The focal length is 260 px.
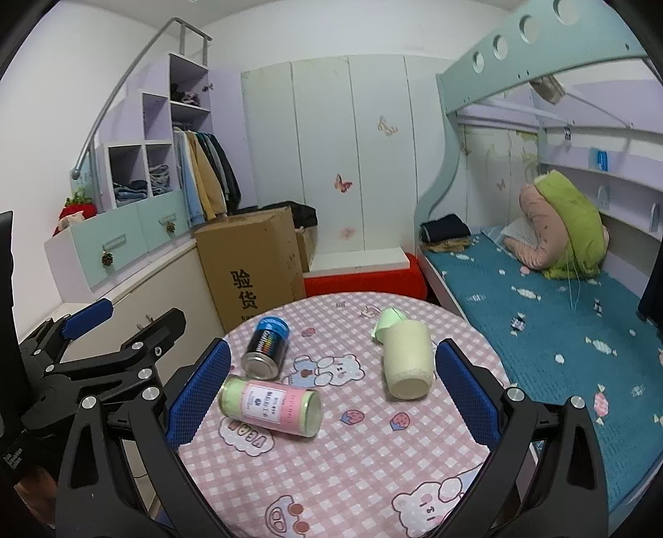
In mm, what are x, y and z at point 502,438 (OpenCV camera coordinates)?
(47, 47, 47)

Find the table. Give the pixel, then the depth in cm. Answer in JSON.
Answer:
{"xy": [372, 455], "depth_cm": 25.3}

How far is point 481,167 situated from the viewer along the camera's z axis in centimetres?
155.0

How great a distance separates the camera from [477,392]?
0.071 metres

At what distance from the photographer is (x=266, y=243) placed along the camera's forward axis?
1.131 m

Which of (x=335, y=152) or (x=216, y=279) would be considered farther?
(x=335, y=152)

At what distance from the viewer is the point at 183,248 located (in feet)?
3.651

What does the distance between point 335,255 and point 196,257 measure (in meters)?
0.968

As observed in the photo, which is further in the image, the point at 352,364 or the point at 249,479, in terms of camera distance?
the point at 352,364

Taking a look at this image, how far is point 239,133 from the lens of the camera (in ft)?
5.009

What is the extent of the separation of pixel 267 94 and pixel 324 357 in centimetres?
179.0

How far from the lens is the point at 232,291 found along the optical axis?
1253 mm

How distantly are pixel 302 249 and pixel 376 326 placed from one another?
114.9 centimetres

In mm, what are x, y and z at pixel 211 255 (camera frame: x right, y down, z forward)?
(-594, -70, 1178)

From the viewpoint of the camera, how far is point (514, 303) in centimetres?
91.4

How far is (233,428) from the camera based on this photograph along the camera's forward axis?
1.003 ft

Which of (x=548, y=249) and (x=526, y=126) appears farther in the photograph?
(x=526, y=126)

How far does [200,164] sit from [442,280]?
1493 millimetres
